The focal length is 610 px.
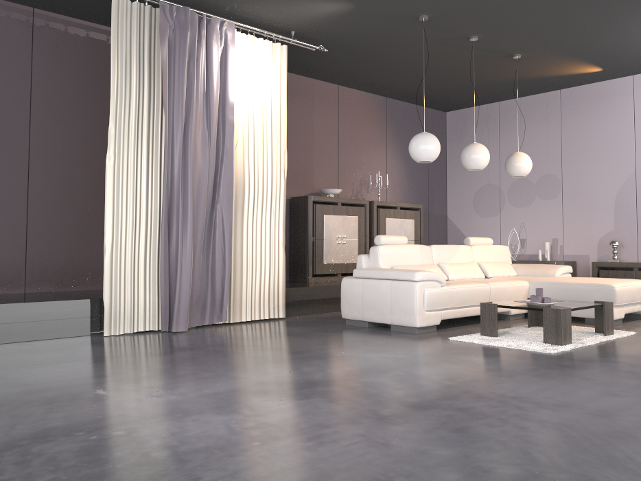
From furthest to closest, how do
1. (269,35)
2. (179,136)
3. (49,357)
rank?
(269,35), (179,136), (49,357)

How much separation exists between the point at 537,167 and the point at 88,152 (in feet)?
20.2

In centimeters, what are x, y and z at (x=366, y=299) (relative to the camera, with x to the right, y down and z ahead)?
(42, 53, 554)

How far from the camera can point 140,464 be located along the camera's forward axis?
81.9 inches

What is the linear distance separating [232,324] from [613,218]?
5333mm

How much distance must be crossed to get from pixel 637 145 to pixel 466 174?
2640mm

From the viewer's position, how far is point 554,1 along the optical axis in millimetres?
5479

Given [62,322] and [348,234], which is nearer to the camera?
[62,322]

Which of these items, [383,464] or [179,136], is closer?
[383,464]

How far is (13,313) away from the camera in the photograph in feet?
15.4

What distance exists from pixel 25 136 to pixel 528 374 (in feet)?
15.9

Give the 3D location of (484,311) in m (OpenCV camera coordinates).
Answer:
(1.34, 0.58, 4.96)

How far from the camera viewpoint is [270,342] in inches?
185

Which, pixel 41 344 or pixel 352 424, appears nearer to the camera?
pixel 352 424

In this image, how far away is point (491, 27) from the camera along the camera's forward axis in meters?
6.13

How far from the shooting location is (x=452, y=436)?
238 cm

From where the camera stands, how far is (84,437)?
2.38m

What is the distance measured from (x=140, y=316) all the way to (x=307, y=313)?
2015mm

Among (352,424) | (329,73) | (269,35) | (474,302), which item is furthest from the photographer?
(329,73)

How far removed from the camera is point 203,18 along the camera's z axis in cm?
546

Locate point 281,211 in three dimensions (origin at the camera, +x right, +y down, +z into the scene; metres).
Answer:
(-0.40, -0.30, 6.26)

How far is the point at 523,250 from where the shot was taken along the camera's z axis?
29.5 ft

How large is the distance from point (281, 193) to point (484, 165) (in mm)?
2150
